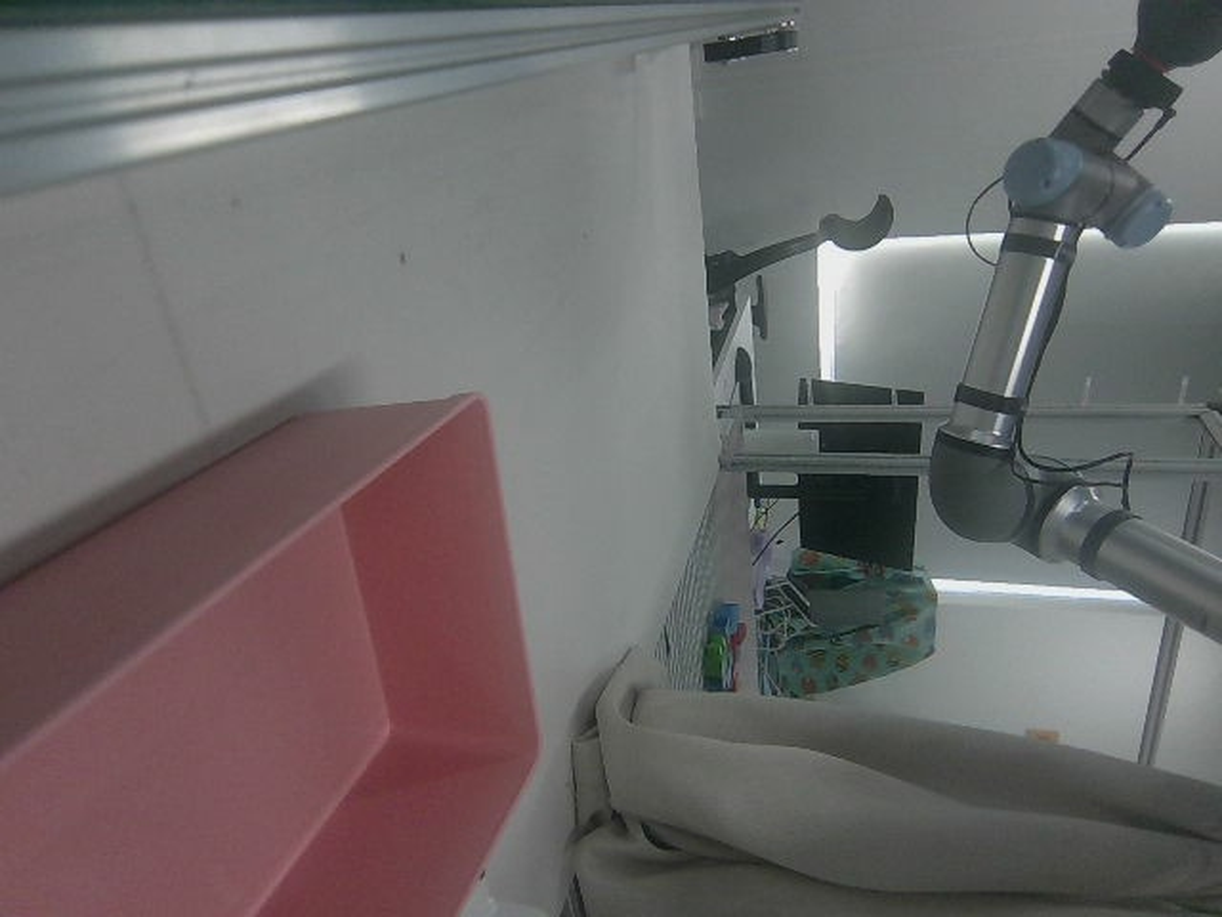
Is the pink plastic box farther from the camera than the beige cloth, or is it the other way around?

the beige cloth

